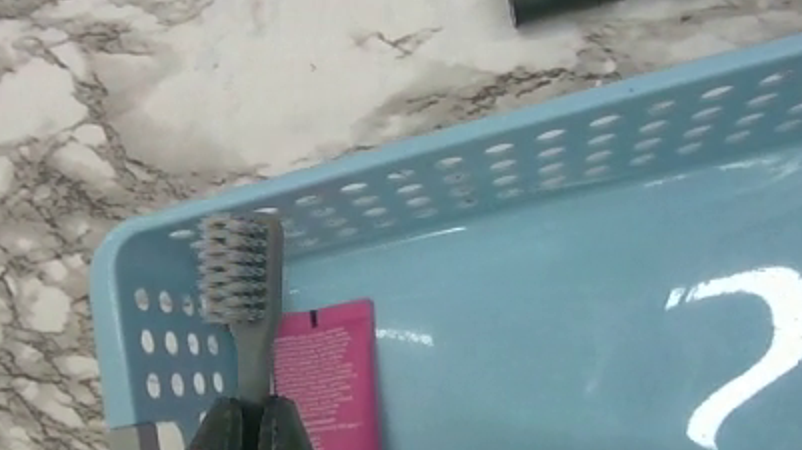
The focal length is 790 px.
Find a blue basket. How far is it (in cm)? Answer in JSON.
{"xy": [649, 287], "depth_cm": 27.7}
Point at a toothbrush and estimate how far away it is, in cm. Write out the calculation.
Location: (239, 251)
Edge pixels: (203, 310), (281, 310)
Size in pixels = 281 - 203 = 78 px
Real size ~ 1.4 cm
Distance = focal length * real size / size in pixels = 790 * 1.4 / 78 = 14.2 cm
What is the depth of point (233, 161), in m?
0.333
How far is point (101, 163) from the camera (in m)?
0.353
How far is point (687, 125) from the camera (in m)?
0.235
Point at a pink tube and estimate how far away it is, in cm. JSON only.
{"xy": [323, 353], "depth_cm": 30.3}
